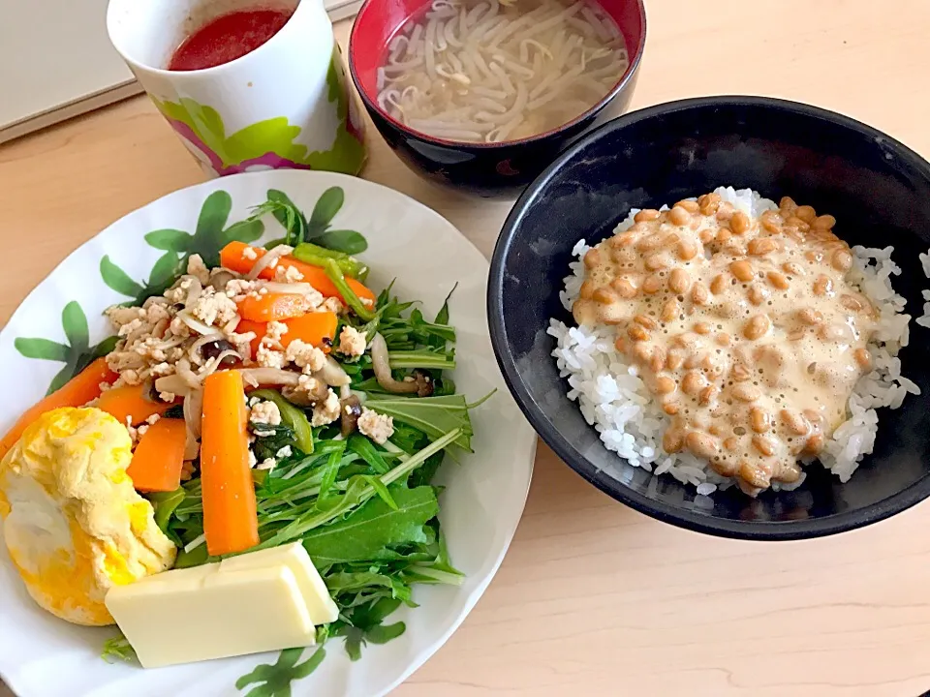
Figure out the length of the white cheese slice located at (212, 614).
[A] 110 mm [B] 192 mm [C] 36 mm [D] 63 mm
[D] 63 mm
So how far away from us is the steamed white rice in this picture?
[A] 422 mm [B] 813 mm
[A] 422 mm
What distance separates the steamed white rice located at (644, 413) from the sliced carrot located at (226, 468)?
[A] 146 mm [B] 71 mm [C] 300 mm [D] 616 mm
[A] 146 mm
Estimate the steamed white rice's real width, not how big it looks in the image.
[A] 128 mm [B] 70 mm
[A] 128 mm
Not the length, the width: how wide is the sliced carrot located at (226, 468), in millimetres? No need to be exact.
17 mm
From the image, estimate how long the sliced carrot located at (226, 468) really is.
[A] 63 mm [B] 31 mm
[A] 63 mm
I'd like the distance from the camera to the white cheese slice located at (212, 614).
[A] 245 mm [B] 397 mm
[B] 397 mm
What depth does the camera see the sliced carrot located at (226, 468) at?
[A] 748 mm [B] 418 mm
[B] 418 mm
